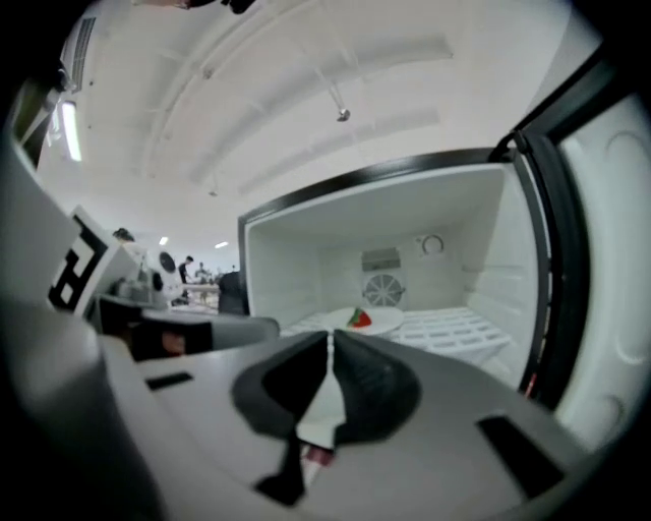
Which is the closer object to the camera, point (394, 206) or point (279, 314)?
point (394, 206)

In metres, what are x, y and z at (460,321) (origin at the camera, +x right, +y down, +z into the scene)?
(0.213, 0.103, 0.190)

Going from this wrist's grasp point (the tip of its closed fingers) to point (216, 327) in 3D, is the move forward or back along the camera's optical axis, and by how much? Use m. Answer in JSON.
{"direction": "back", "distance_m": 0.023}

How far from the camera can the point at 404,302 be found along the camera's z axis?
30.9cm

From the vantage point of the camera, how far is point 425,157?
0.12m

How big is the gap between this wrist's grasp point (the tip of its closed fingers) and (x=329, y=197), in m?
0.14

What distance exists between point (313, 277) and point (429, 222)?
0.29 metres

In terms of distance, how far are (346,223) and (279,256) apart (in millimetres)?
142

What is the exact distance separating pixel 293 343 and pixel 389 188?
16.2 cm

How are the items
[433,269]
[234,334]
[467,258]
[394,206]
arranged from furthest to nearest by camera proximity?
[433,269]
[467,258]
[394,206]
[234,334]

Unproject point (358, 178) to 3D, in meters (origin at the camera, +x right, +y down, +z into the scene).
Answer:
(0.033, -0.084, 0.151)

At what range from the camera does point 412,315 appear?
0.853 feet

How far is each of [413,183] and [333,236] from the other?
0.682 feet

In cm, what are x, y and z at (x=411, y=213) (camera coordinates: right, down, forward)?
(12.8, -6.8, 21.4)

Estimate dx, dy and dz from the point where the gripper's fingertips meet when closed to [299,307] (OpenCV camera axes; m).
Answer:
(-0.055, 0.058, 0.216)

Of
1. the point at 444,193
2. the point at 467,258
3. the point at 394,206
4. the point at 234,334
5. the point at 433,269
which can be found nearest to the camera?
the point at 234,334

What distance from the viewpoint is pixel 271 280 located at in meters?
0.26

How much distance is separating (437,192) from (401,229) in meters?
0.15

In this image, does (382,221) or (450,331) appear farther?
(382,221)

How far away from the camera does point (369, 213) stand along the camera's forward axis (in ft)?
0.70

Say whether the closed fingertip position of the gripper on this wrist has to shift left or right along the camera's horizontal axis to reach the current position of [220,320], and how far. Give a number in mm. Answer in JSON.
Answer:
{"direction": "left", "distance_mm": 68}

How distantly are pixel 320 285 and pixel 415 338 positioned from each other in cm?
26.3

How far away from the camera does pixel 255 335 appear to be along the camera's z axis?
10.0 centimetres

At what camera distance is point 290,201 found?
189 millimetres

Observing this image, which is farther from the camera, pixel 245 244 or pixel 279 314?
pixel 279 314

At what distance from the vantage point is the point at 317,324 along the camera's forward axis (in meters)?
0.30

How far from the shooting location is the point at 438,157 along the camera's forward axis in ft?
0.38
